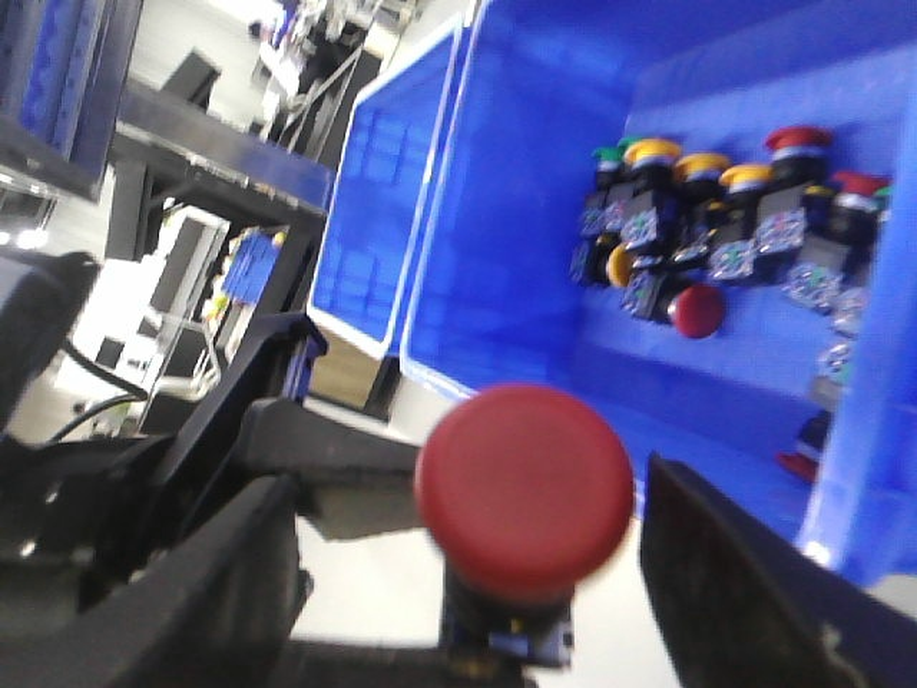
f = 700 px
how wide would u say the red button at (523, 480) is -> 3.4 cm
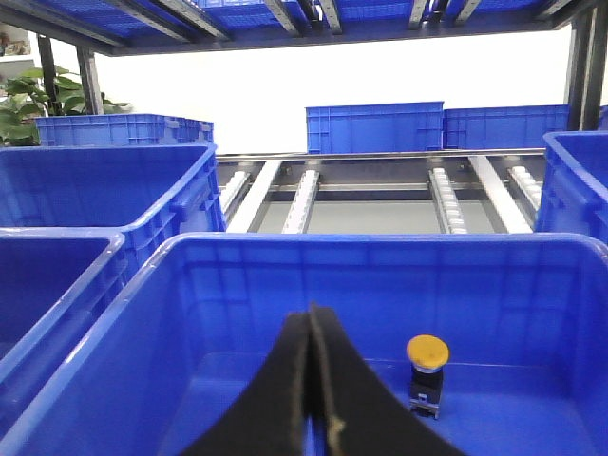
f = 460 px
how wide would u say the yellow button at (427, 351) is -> 3.7 cm
